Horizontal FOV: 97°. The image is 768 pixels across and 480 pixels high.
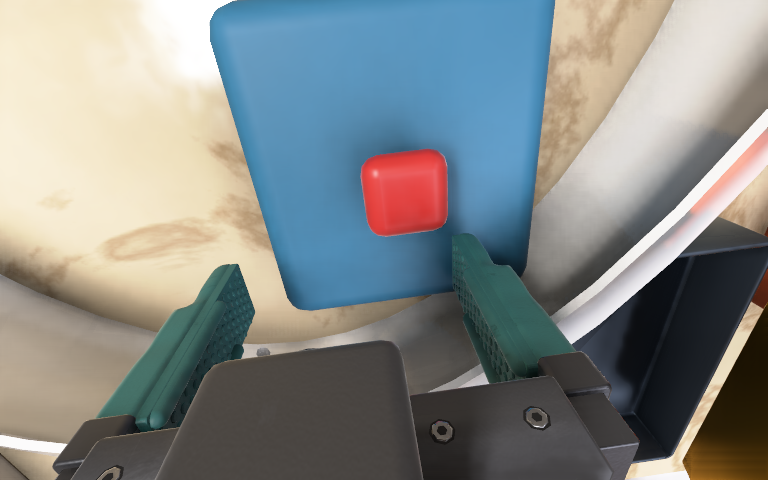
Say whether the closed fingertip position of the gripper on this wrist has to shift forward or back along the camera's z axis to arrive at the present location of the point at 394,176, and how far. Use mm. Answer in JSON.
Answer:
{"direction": "back", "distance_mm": 39}

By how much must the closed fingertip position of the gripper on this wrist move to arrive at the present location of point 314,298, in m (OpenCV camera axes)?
(-0.019, 0.013, 0.014)

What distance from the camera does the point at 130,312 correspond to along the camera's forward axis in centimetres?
23.7

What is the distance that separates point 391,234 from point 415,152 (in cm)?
3.2

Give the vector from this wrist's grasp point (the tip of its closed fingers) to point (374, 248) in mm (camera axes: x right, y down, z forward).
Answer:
(11, -12, 3)

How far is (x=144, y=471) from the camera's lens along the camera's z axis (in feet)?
0.20

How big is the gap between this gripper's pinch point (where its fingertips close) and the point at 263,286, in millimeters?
106

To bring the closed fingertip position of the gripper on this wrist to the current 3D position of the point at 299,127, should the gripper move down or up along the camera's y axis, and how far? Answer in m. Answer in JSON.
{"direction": "up", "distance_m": 0.060}

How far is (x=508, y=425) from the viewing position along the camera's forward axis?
62 millimetres

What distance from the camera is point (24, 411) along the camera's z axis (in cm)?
18.2

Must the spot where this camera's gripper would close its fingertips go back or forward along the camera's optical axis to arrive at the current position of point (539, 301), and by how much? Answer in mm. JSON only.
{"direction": "forward", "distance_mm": 31}

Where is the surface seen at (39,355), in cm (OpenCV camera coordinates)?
(-20.6, 6.9, 20.2)

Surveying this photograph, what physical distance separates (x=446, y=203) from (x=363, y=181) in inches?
1.26

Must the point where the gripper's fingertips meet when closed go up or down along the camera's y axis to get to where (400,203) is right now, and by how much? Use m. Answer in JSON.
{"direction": "up", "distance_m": 0.029}

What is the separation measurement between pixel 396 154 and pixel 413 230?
29 mm

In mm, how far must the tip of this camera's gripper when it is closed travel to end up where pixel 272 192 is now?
50

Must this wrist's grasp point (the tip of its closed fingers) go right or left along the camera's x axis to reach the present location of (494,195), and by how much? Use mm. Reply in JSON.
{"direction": "right", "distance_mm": 65}

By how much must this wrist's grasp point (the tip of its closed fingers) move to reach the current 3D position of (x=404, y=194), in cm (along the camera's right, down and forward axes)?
(2.3, -3.2, -3.6)

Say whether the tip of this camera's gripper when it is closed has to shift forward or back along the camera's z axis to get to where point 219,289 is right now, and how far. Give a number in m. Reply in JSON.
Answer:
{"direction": "back", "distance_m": 0.025}

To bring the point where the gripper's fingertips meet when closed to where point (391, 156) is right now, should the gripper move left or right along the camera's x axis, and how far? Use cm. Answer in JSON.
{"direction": "right", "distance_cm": 1.8}
